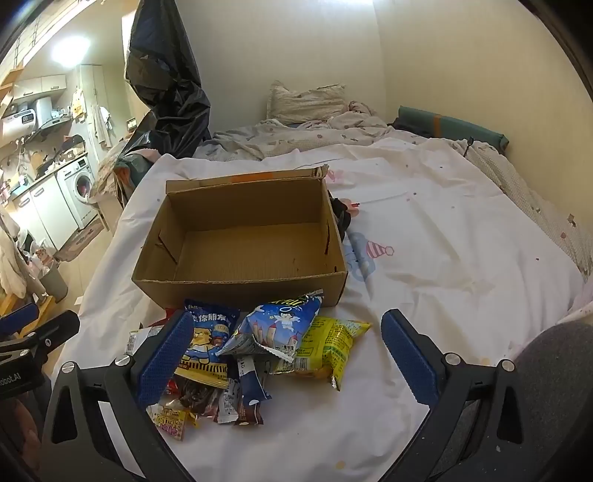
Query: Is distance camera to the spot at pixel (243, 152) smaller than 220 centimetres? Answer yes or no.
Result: yes
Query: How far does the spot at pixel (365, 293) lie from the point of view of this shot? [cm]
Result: Depth: 31.8 centimetres.
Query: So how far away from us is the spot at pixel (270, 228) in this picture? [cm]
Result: About 42.9 centimetres from the camera.
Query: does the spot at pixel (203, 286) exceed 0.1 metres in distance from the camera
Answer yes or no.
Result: yes
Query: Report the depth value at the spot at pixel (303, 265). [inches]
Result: About 14.7 inches from the camera.
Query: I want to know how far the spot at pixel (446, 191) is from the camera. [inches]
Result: That's 20.4 inches.
